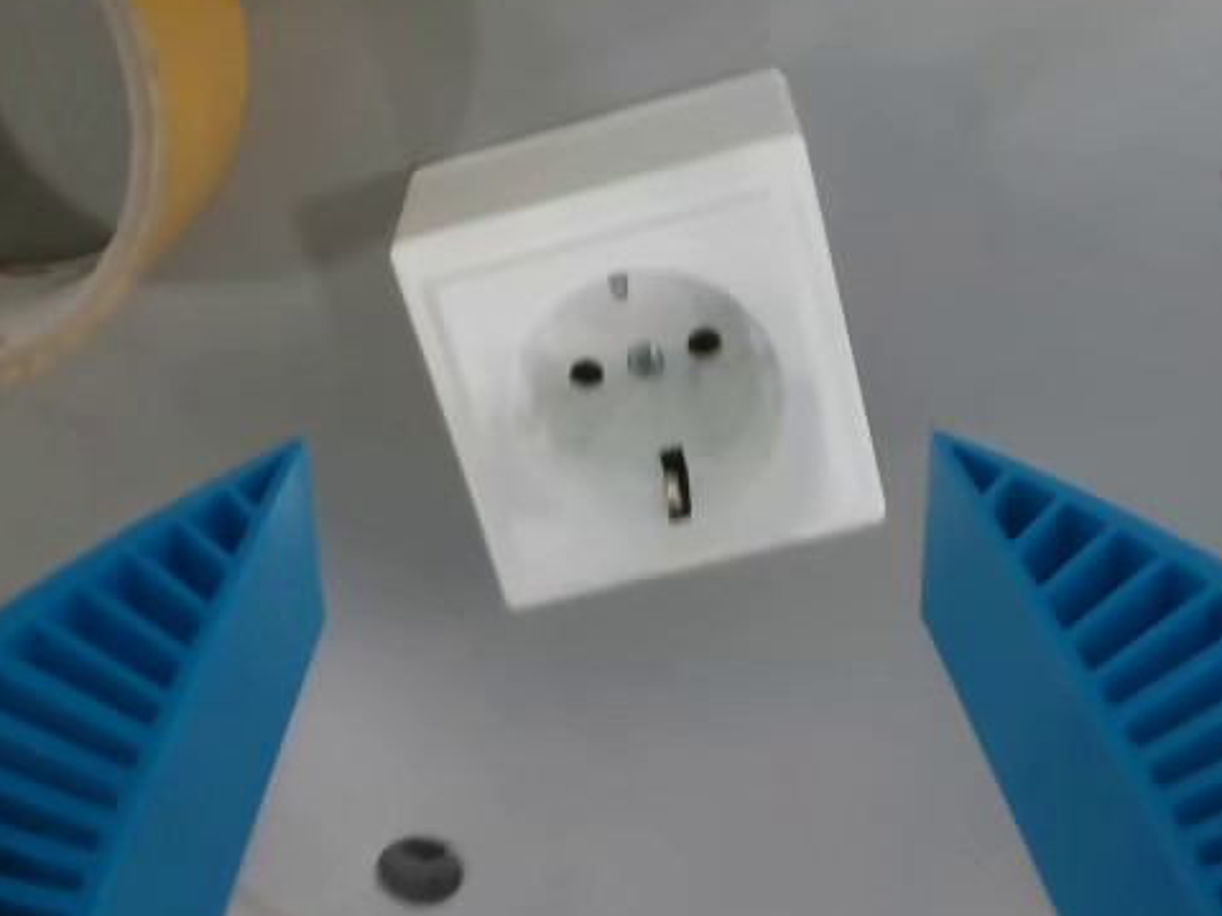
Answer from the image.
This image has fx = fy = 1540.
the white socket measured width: 0.060 m
